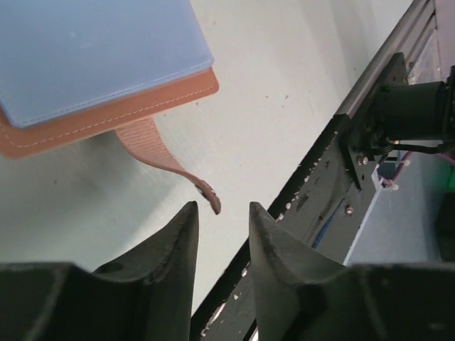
Is the card holder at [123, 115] left or right of the robot hand? -> I'm going with left.
Is the card holder beyond where the jaws end up after a 1.2 cm advance along their pointing direction? -> Yep
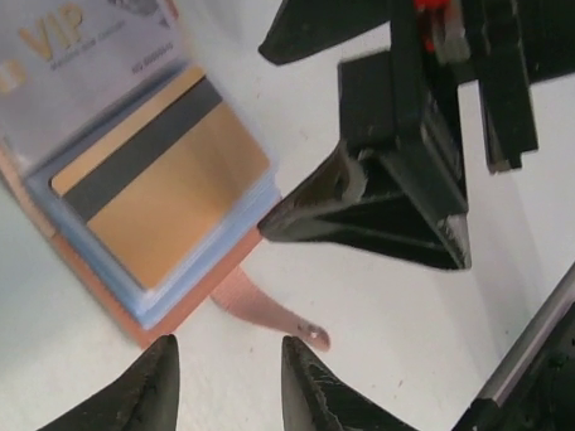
Is the grey VIP card left or right of the robot hand? -> I'm going with left.
Is the grey VIP card beyond where the jaws end up after a 5 cm advance along their pointing direction? -> Yep
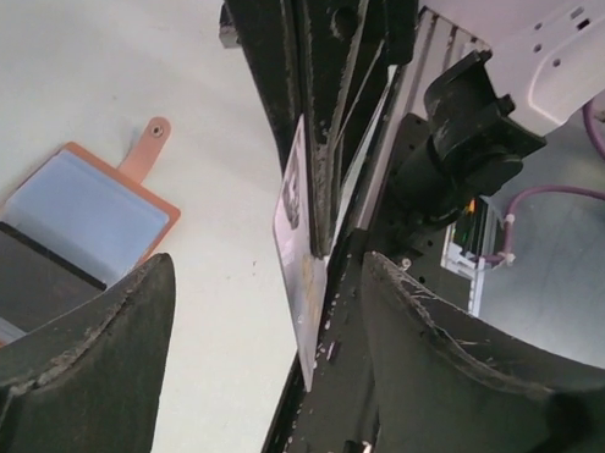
Is the black VIP card left or right of the robot hand? -> I'm going with left.
Is the black VIP card beyond where the jaws end up after a 5 cm advance along their pointing direction? -> Yep
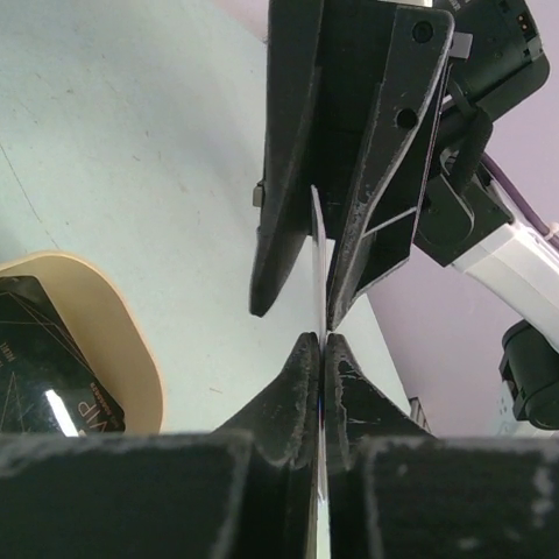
Is the oval beige tray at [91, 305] left or right of the robot hand? -> I'm going with left.
Is the oval beige tray beyond where the jaws end up after a 4 cm advance along their pointing direction? -> Yep
